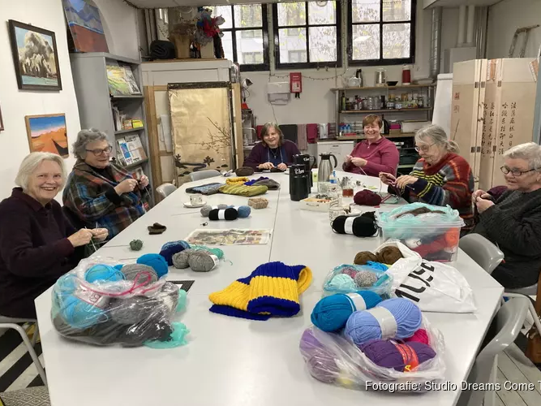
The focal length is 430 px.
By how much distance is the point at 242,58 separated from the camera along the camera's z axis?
23.4 ft

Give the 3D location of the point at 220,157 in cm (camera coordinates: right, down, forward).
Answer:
(-66, -60, 570)

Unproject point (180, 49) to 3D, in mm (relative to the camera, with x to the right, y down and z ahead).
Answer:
(-1157, -1966, 5579)

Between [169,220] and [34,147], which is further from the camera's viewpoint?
[34,147]

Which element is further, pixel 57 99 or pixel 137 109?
pixel 137 109

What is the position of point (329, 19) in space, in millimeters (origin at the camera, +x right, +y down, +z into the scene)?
(950, -2933, 6956)

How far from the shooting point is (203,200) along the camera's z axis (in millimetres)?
3200

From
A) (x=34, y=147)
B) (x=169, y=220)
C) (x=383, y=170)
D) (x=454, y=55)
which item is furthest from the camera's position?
(x=454, y=55)

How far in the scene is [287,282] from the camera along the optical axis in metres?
1.47

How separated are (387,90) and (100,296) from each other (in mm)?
6653

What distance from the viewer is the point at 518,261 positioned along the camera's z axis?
7.19ft

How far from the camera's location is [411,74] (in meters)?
6.99

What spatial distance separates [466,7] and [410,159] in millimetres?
2391

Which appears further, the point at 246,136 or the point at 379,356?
the point at 246,136

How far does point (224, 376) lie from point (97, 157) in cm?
225

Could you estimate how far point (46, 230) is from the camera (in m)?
2.20

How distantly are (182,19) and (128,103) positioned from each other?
5.28 ft

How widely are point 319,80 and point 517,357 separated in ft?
18.3

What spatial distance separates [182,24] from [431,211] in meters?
4.73

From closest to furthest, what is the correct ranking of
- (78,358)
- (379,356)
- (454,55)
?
(379,356), (78,358), (454,55)

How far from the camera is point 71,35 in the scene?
410cm

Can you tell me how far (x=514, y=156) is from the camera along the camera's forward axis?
7.16 ft

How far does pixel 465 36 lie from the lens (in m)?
6.66
